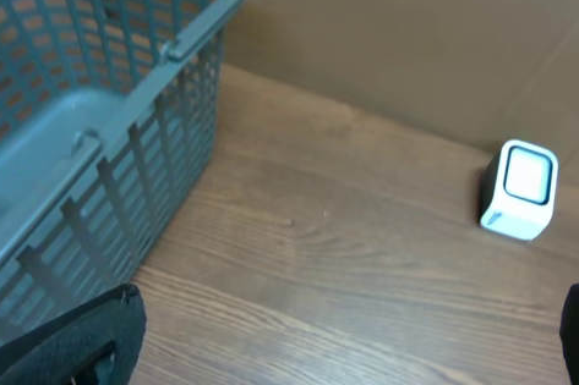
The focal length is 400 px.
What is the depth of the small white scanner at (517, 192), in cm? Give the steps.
True size ≈ 14.1 cm
Endpoints: (507, 234), (530, 143)
Apparent size = √((530 - 507)² + (234 - 143)²) = 94 px
Distance = focal length · true size / apparent size = 400 · 14.1 / 94 = 60.0 cm
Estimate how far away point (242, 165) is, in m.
0.582
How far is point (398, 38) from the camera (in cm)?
59.3
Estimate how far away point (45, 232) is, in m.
0.252
